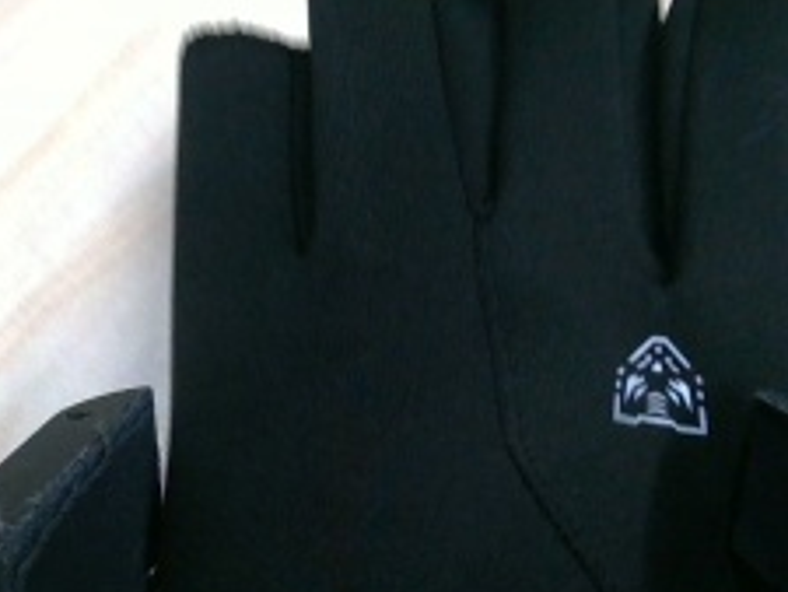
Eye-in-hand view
Swiping on a touchscreen showing this image from the small white logo at (656, 383) straight over to the glove at (513, 264), would the swipe go left or right? Answer: left
Claim one: the small white logo at (656, 383) sits left of the glove at (513, 264). Claim two: the small white logo at (656, 383) sits right of the glove at (513, 264). Which claim is false, the first claim or the second claim? Answer: the first claim
